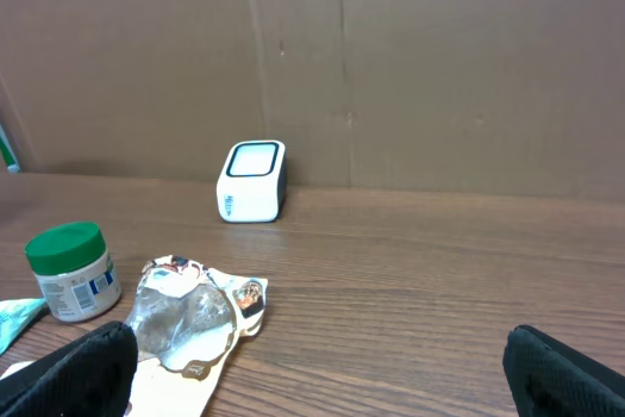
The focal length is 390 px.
<question>If you stood beside the camera facing the same way as the lens, which side is the green ribbed cap at column 68, row 246 on, left or right?</question>
<answer>left</answer>
<question>Where would you grab the barcode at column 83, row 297, its right or left side, to pull it in toward the middle of the image?</question>
<answer>right</answer>
<question>A hand reaching in from which edge of the photo is less likely to knock the barcode, left or right?</question>
<answer>right</answer>
<question>As the wrist camera sees it, which direction, left or right, takes the gripper away from contact with the green ribbed cap at column 68, row 246?</question>
<answer>right</answer>
